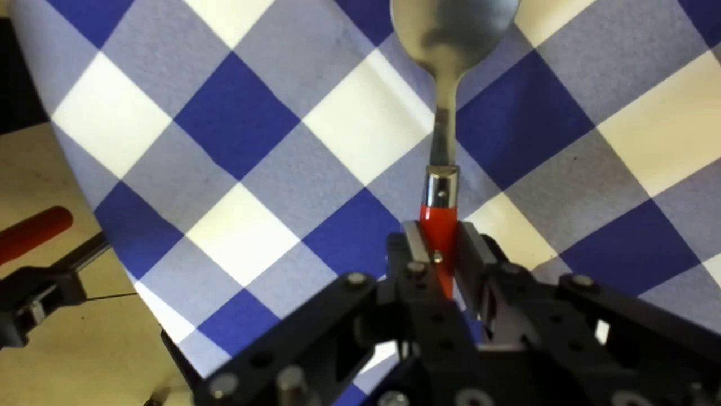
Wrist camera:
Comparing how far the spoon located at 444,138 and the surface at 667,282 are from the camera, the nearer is the spoon located at 444,138.
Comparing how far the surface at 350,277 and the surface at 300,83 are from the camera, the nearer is the surface at 350,277.
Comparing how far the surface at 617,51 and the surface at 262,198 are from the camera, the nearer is the surface at 617,51.
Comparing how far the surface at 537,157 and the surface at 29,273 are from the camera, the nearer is the surface at 537,157.
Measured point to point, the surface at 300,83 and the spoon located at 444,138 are 0.067 m apart.
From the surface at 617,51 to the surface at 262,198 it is 0.163 m.
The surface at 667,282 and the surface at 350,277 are 0.167 m apart.
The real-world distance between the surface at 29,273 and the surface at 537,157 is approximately 0.289 m.
